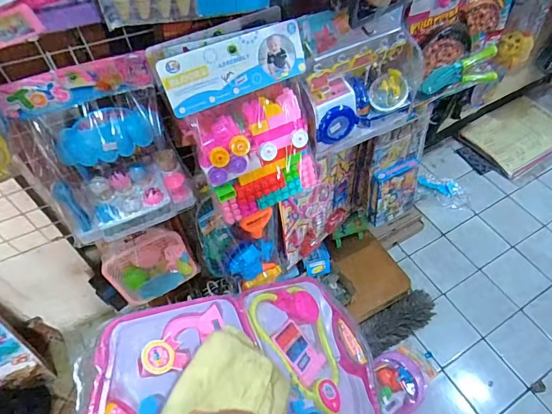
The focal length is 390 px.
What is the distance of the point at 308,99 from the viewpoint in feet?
2.152

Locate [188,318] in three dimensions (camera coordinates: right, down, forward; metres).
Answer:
(-0.092, 0.119, 0.429)

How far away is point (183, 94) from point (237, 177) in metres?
0.157

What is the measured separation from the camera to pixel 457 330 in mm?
1366

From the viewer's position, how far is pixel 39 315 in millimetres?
1373

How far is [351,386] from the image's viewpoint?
526 millimetres

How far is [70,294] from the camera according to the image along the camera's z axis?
139.0cm

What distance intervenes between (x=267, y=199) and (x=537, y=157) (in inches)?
74.80

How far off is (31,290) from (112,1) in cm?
112.0

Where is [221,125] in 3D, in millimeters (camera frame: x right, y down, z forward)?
(-82, -124, 604)

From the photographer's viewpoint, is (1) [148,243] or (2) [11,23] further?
(1) [148,243]

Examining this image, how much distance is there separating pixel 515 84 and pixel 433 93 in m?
1.412

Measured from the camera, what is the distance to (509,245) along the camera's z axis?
5.066 ft

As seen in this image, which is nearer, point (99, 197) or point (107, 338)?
point (107, 338)

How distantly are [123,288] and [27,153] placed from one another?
417 millimetres

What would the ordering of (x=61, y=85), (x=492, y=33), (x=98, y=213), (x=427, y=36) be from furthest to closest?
1. (x=492, y=33)
2. (x=427, y=36)
3. (x=98, y=213)
4. (x=61, y=85)

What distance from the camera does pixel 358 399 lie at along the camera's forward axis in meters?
0.516

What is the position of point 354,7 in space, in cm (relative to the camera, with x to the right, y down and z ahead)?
(10.3, -25.9, 50.3)

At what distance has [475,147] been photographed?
198.8 cm

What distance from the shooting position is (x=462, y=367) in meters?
1.303

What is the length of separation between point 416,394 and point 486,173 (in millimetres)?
1165

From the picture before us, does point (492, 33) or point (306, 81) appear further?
point (492, 33)

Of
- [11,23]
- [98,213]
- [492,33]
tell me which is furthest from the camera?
[492,33]
